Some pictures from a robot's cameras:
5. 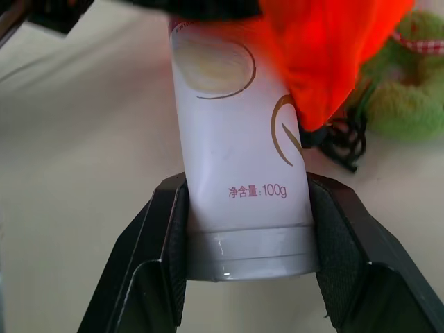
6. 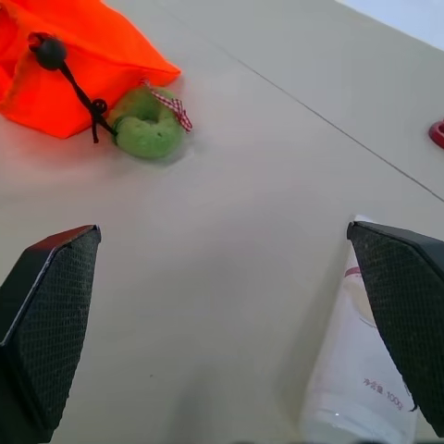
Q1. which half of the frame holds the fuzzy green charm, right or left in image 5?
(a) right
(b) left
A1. (a)

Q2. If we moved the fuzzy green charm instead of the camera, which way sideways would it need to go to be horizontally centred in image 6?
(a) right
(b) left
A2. (a)

